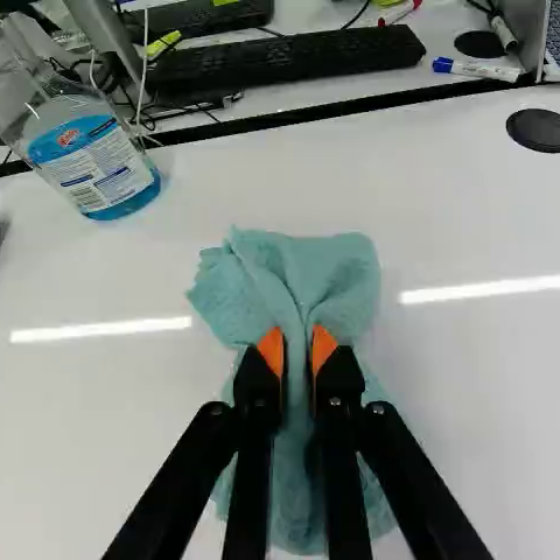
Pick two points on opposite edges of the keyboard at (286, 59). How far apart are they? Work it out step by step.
Actual size ≈ 43.6 cm
Edges: (148, 77), (420, 43)
Size in pixels = √((420 − 148)² + (77 − 43)²) = 274 px
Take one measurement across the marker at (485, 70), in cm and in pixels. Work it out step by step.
Actual size ≈ 12.1 cm
Edges: (433, 64), (519, 75)
Size in pixels = √((519 − 433)² + (75 − 64)²) = 87 px
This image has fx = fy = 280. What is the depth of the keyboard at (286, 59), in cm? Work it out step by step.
Distance from the camera = focal length × actual size / size in pixels = 280 × 43.6 / 274 = 44.6 cm
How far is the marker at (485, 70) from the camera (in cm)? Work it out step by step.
Distance from the camera = focal length × actual size / size in pixels = 280 × 12.1 / 87 = 38.9 cm
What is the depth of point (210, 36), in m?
0.557
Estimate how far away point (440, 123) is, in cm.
38.6
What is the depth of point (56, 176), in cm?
30.2
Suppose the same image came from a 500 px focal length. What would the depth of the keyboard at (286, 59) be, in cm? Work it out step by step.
Distance from the camera = focal length × actual size / size in pixels = 500 × 43.6 / 274 = 79.6 cm
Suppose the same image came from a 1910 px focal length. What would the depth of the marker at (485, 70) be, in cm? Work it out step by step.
Distance from the camera = focal length × actual size / size in pixels = 1910 × 12.1 / 87 = 265.6 cm
